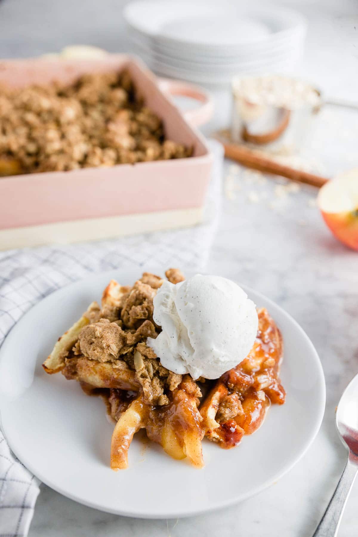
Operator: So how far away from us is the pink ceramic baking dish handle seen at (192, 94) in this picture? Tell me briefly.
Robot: About 61.0 cm from the camera.
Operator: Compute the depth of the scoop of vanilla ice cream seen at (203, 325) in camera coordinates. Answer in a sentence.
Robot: Its depth is about 36.5 cm.
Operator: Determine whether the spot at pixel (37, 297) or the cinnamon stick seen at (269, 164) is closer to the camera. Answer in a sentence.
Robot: It's the spot at pixel (37, 297).
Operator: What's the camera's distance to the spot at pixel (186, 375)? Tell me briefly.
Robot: Close to 36.9 cm.
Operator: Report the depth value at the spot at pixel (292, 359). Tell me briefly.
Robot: 39.3 cm.
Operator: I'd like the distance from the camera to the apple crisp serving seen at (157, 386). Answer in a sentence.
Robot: It's about 36.0 cm away.
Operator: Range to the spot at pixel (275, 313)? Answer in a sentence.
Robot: It's about 41.6 cm away.
